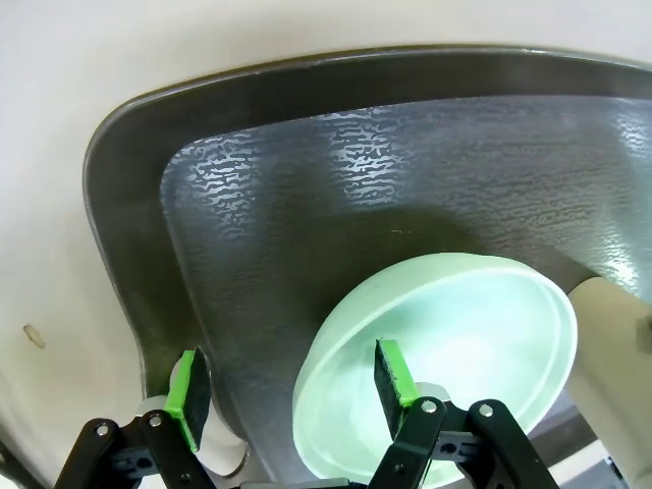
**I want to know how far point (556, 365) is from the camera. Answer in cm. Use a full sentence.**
Measured from the camera, point (556, 365) is 13 cm away.

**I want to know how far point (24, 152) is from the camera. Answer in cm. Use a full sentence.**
Measured from the camera, point (24, 152) is 12 cm away.

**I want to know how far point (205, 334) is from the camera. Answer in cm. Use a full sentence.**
Measured from the camera, point (205, 334) is 16 cm away.

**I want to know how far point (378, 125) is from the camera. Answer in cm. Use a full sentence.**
Measured from the camera, point (378, 125) is 13 cm away.

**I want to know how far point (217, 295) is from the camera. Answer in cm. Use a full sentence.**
Measured from the camera, point (217, 295) is 15 cm away.

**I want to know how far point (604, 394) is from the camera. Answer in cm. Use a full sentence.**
Measured from the camera, point (604, 394) is 13 cm away.

